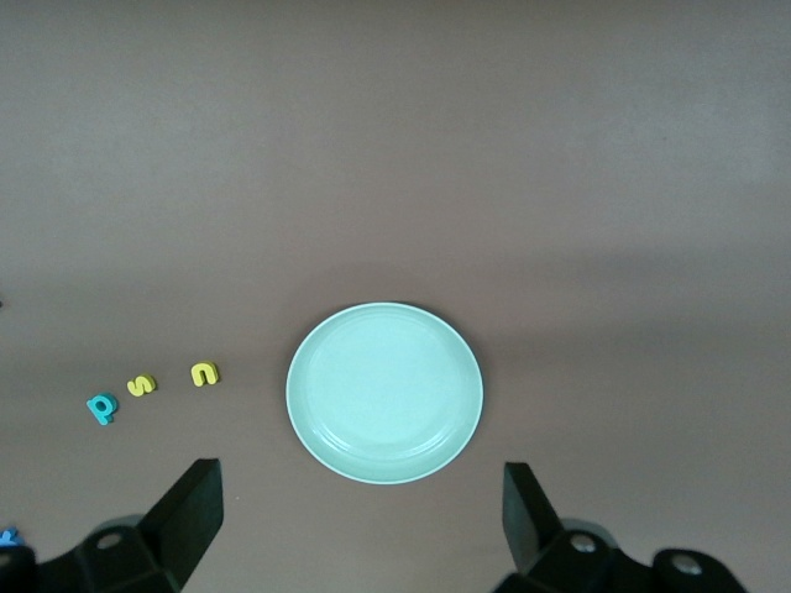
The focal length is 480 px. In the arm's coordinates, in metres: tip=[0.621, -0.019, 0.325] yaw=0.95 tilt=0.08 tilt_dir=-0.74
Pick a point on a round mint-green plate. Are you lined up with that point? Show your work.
Round mint-green plate: pixel (386, 386)
Where the gripper would land: (387, 294)
Offset right in the picture: about -0.003 m
Offset up in the picture: about -0.097 m
Picture right, in the arm's axes = (cos(yaw), sin(yaw)) = (cos(0.95), sin(0.95)) = (0.582, 0.813)
Picture up, in the arm's axes = (-sin(yaw), cos(yaw)) = (-0.813, 0.582)
Move = offset right * picture right + offset up * picture up = -0.003 * (0.582, 0.813) + (-0.097) * (-0.813, 0.582) = (0.077, -0.059) m
Target = tip + move = (0.621, -0.019) + (0.077, -0.059) = (0.698, -0.078) m
Distance to move = sqrt(0.077^2 + (-0.059)^2) = 0.097 m
Lined up (within 0.02 m)? 0.097 >= 0.02, so no
